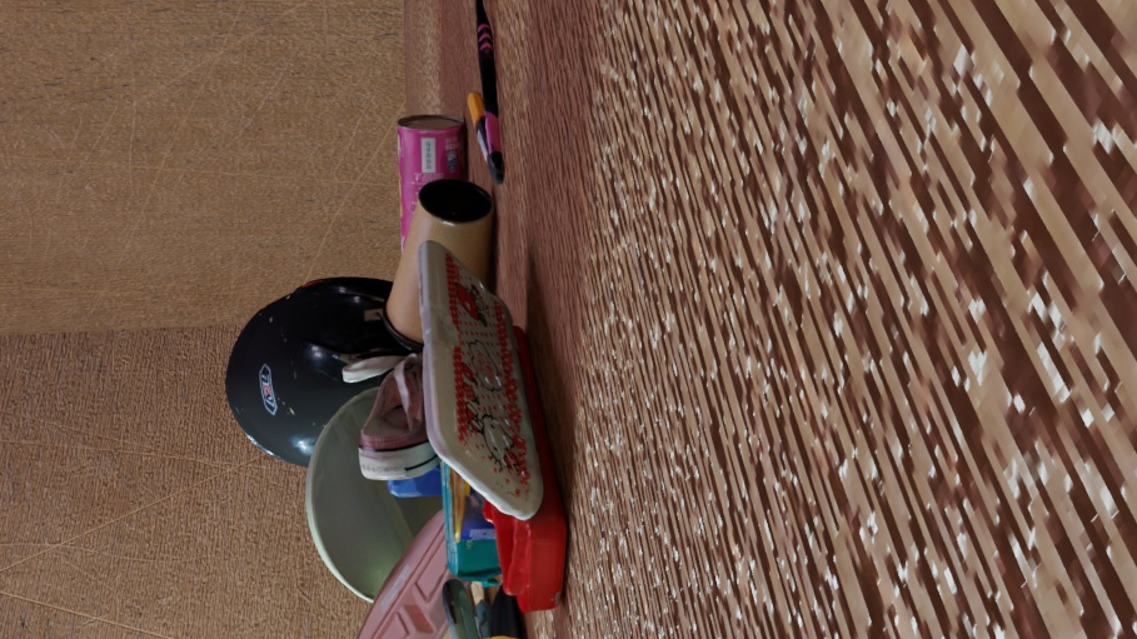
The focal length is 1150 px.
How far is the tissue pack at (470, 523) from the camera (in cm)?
91.1
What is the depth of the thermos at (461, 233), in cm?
94.6
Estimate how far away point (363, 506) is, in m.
1.187
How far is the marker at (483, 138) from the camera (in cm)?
87.2
